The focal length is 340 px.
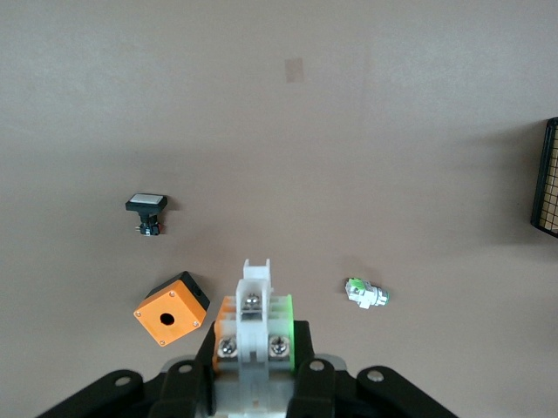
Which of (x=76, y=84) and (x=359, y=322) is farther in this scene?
(x=359, y=322)

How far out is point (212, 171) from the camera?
0.496m

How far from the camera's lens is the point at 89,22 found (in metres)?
0.439

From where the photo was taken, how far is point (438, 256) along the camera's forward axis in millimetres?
528

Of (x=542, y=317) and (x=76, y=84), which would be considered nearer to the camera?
(x=76, y=84)

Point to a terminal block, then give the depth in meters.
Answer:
(256,322), 0.125 meters

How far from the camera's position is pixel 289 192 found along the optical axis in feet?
1.650

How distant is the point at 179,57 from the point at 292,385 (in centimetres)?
44.8

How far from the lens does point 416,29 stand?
17.04 inches

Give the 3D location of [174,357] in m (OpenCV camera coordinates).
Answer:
(-0.191, 0.259, 0.599)

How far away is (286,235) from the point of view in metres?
0.524

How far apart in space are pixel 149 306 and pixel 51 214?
0.215 meters

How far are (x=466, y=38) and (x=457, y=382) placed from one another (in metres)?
0.562

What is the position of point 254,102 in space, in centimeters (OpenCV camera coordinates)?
(-3.8, -15.2, 46.5)

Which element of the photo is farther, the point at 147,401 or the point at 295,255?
the point at 295,255

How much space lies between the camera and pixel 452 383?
0.601 metres

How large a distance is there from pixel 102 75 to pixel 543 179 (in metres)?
0.639

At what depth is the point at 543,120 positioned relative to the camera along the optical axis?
463 mm
